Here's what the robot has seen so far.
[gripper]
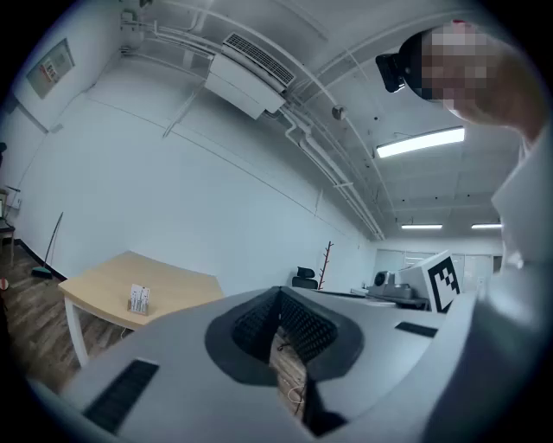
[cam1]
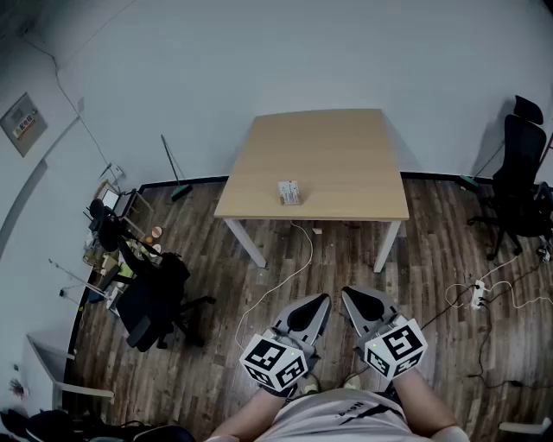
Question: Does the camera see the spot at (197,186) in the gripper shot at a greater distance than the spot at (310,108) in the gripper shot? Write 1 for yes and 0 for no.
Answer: 0

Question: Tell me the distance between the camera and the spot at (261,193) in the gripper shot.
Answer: Approx. 1.64 m

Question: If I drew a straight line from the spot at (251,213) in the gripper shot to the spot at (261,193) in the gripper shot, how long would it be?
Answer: Approx. 0.30 m

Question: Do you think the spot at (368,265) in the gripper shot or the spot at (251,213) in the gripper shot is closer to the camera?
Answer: The spot at (251,213) in the gripper shot

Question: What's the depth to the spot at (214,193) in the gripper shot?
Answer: Approx. 1.32 m

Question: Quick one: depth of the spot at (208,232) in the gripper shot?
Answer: Approx. 1.28 m

